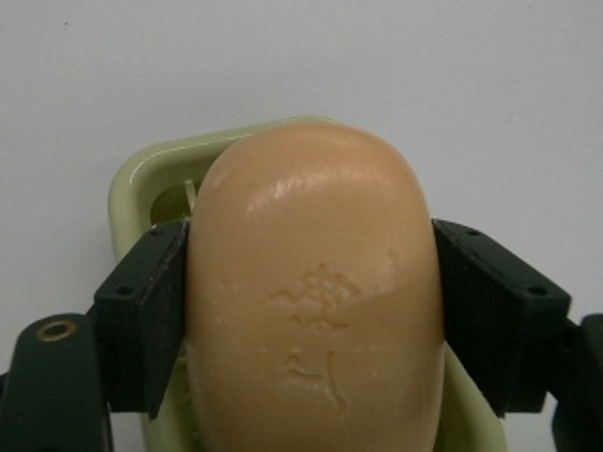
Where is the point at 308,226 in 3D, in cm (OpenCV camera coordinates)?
(0.1, 0.0, 7.7)

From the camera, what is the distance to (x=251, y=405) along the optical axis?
0.246 ft

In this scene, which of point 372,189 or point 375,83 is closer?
point 372,189

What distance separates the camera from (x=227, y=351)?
3.00 inches

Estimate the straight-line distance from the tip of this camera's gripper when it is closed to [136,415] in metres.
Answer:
0.068

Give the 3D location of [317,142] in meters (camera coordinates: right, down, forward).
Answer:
(0.003, -0.017, 0.085)

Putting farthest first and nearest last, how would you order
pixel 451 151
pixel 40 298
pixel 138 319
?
pixel 451 151 > pixel 40 298 > pixel 138 319

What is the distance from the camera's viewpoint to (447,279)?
90 millimetres

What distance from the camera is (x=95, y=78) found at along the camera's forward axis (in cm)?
17.4

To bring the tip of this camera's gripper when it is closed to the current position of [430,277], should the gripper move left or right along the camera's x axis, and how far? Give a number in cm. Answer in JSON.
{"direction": "right", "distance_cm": 2.6}

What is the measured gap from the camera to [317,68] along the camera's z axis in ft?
0.633

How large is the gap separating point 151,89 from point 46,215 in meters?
0.071

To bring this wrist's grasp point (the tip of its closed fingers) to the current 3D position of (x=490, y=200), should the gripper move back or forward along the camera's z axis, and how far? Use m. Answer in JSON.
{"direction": "forward", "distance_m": 0.060}

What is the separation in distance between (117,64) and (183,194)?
0.087m

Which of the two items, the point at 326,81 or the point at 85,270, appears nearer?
the point at 85,270

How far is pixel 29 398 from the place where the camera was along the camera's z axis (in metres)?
0.049

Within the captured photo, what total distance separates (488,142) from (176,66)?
144mm

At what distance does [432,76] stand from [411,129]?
35 millimetres

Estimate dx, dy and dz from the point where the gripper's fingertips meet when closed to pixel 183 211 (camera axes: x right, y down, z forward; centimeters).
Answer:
(-4.1, -1.3, 2.7)

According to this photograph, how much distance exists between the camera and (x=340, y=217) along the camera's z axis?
0.078 m

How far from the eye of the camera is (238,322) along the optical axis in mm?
76

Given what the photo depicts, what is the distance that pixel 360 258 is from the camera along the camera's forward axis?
7.7 centimetres

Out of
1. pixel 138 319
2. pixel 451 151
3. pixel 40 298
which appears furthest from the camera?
pixel 451 151

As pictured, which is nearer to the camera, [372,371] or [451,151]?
[372,371]

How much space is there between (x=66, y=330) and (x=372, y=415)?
0.181ft

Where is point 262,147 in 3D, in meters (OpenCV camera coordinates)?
(-0.008, -0.016, 0.084)
